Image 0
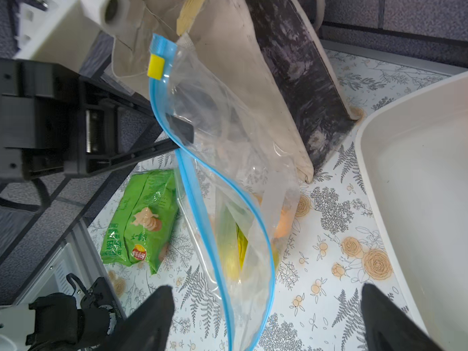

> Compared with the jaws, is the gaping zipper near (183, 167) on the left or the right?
Looks like left.
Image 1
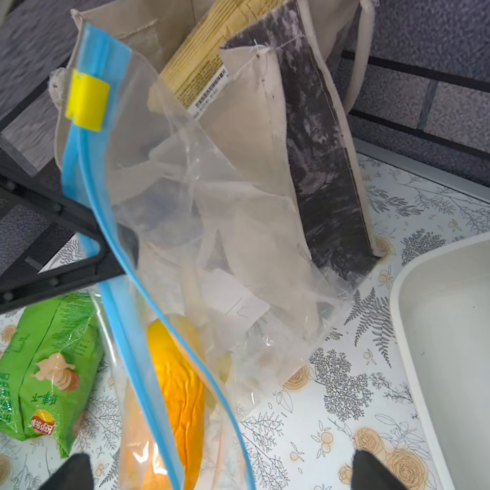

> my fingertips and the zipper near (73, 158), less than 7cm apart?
no
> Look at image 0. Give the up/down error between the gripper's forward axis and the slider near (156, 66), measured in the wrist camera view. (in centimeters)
I'd say 7.6cm up.
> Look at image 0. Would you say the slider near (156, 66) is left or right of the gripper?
I'm going with left.
